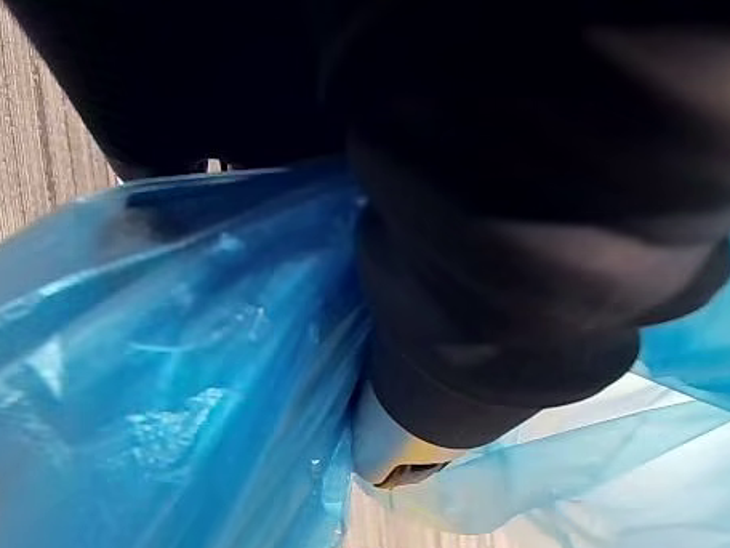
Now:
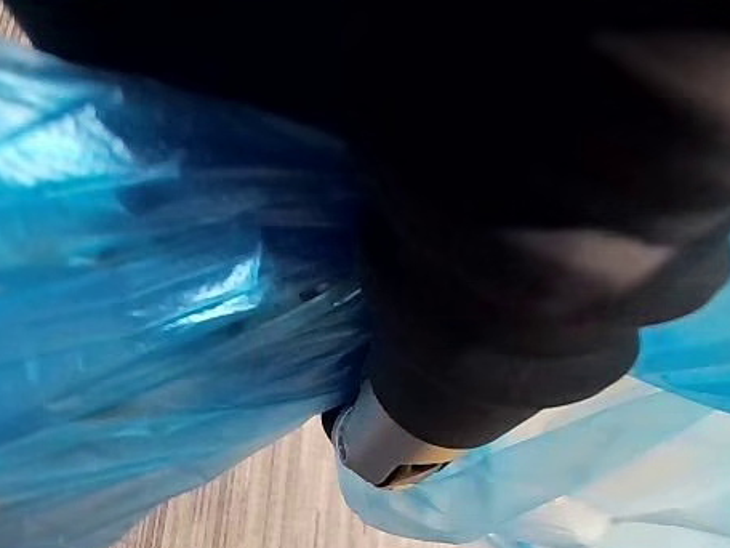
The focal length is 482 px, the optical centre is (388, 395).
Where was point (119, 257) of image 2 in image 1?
moved
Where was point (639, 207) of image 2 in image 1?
on the gripper
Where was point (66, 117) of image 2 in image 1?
moved
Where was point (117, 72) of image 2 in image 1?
moved
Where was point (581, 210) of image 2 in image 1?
on the gripper
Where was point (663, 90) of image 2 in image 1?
on the gripper
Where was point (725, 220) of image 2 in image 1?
on the gripper
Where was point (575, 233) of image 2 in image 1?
on the gripper
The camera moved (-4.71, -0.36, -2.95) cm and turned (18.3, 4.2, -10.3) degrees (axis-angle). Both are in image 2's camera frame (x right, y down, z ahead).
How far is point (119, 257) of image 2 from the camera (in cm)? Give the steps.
Same point in image 1: it moved, so can't triangulate
Estimated depth ≈ 9.3 cm
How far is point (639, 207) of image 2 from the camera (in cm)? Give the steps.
Same point in image 1: it moves with the camera, so can't triangulate
Estimated depth ≈ 6.4 cm
